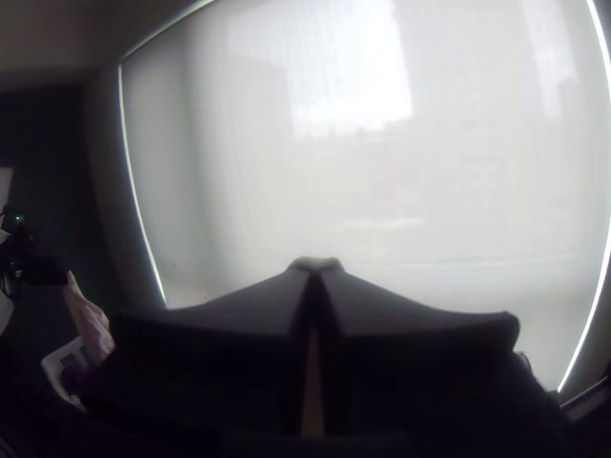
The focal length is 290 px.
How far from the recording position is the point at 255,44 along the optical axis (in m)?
0.77

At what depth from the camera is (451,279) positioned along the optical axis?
759 millimetres

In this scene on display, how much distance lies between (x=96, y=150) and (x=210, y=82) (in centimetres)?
105.0

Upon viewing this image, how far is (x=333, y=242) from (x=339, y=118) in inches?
14.32

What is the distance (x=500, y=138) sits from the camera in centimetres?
58.3

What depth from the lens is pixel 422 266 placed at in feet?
2.58

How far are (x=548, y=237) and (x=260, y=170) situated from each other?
89.2 centimetres

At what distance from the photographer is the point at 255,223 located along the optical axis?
3.216 feet

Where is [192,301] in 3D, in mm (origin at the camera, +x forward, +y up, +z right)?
(1296, -357, -539)

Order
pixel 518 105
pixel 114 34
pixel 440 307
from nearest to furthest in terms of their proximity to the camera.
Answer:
pixel 518 105, pixel 440 307, pixel 114 34

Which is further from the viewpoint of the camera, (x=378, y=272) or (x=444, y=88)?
(x=378, y=272)

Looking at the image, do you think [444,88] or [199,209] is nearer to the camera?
[444,88]

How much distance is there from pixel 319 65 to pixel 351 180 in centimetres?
33.7

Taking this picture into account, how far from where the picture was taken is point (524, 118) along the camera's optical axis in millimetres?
535

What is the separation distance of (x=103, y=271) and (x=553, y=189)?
2.26m

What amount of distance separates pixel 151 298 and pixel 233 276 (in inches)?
30.75

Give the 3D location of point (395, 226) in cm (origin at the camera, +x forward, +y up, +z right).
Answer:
(78.2, 0.5, 24.9)

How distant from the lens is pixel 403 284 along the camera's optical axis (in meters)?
0.83

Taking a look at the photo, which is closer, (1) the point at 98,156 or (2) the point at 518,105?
(2) the point at 518,105

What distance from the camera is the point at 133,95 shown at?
1081 millimetres

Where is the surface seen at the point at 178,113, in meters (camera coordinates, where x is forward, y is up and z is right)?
(0.983, 0.432, -0.495)

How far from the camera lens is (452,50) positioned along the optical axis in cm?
55.7

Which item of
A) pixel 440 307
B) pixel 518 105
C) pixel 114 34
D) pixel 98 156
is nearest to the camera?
pixel 518 105
